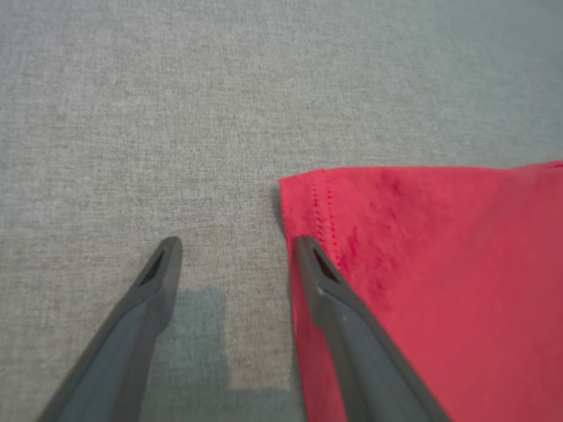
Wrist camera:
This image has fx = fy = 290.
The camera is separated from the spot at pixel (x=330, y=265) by 8.9 cm.
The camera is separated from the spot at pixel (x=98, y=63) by 11.3 cm.
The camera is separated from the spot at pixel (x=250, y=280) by 10.0 cm.
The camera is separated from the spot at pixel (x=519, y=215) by 15.0 cm.
